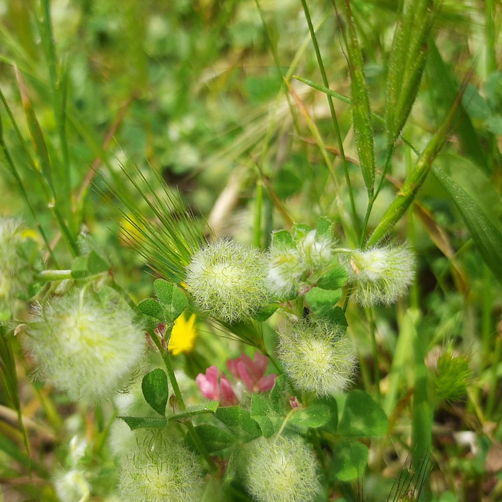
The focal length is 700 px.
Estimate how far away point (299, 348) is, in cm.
8.3
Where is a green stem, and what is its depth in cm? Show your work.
Location: (180, 398)
Edges: (152, 330), (212, 470)
Apparent size = sqrt((212 - 152)**2 + (470 - 330)**2) = 152 px
Actual size ~ 1.8 cm
Depth = focal length * actual size / apparent size = 700 * 1.8 / 152 = 8.3 cm
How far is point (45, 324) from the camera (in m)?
0.076
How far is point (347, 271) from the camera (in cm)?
8.1
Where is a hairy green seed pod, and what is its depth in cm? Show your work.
Location: (85, 346)
Edges: (28, 324), (137, 367)
Apparent size = sqrt((137 - 28)**2 + (367 - 324)**2) = 117 px
Actual size ~ 1.3 cm
Depth = focal length * actual size / apparent size = 700 * 1.3 / 117 = 7.8 cm
